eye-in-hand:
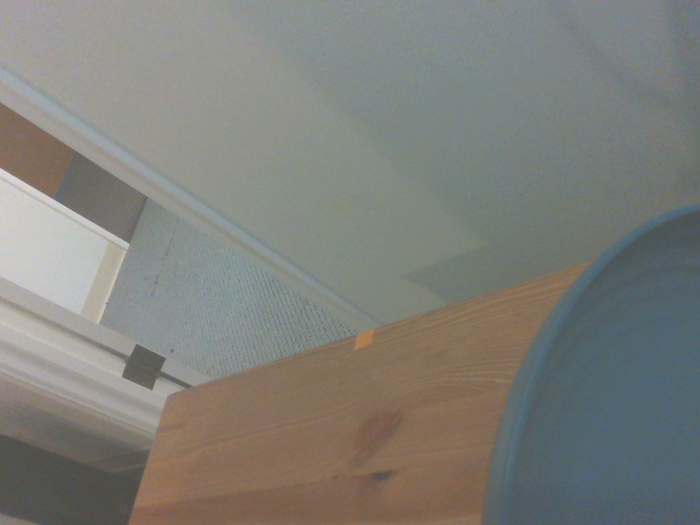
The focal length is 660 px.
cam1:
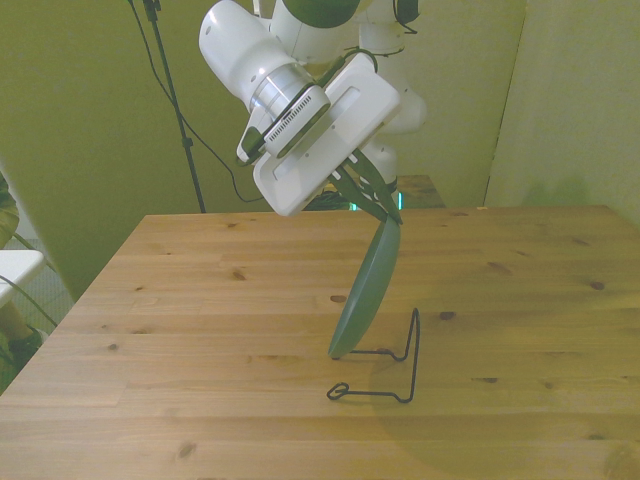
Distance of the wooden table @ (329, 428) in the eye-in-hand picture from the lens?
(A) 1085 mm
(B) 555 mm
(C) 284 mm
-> B
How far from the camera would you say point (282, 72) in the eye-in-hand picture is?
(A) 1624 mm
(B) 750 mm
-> B
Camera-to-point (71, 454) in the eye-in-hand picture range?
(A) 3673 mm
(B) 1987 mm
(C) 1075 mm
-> B
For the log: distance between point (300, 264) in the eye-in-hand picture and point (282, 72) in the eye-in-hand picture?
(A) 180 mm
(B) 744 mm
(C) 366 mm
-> C
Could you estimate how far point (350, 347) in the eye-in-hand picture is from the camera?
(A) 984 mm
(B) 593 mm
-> B
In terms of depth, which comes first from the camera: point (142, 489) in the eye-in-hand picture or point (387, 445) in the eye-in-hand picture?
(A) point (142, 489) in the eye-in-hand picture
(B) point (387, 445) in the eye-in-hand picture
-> B
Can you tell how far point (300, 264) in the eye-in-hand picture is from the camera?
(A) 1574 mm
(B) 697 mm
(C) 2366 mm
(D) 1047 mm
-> D
